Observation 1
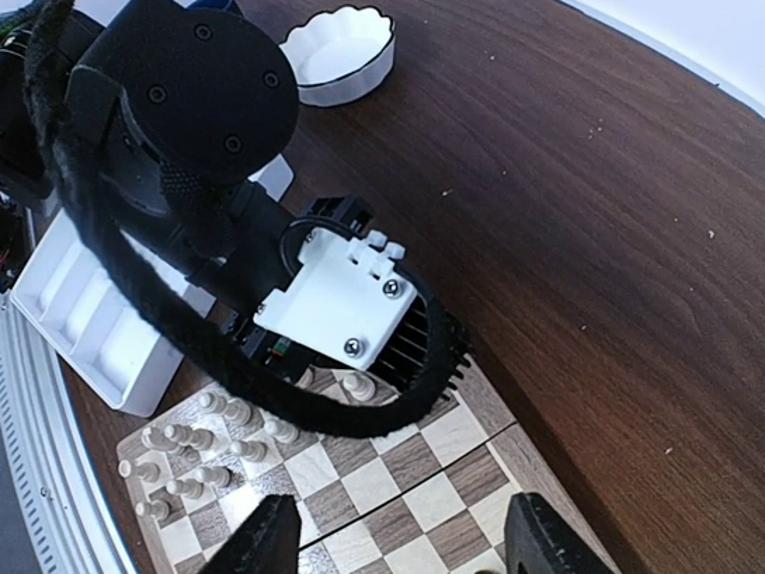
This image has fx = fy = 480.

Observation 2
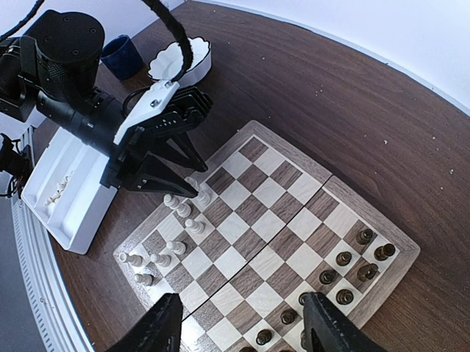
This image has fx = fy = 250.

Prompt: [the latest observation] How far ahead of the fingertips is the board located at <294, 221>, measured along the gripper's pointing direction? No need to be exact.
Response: 170 mm.

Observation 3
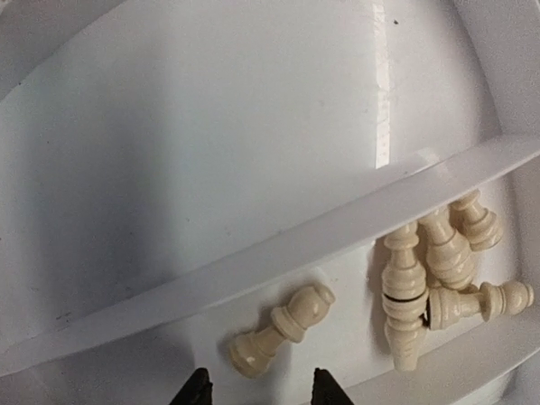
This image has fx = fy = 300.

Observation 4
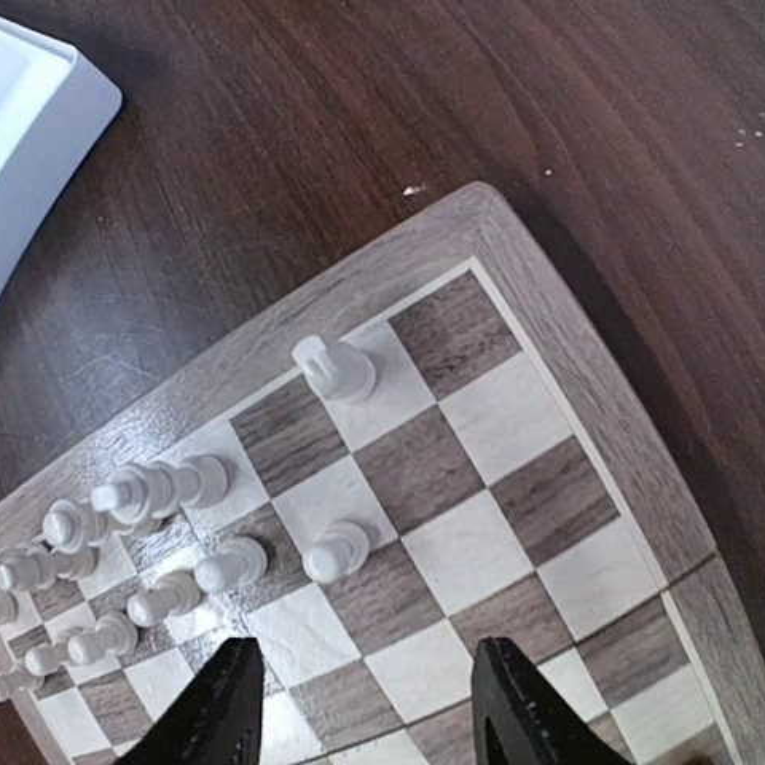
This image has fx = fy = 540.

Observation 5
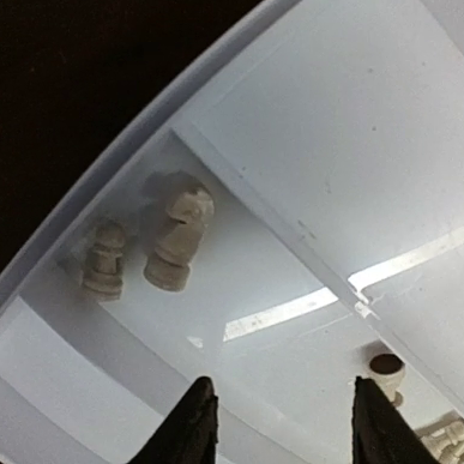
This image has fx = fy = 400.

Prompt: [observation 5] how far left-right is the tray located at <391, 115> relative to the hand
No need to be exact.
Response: Right: 40 mm.

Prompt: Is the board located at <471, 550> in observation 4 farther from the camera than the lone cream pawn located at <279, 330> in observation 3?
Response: Yes.

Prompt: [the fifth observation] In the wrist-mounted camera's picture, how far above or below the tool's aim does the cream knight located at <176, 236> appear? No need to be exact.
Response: Up: 16 mm.

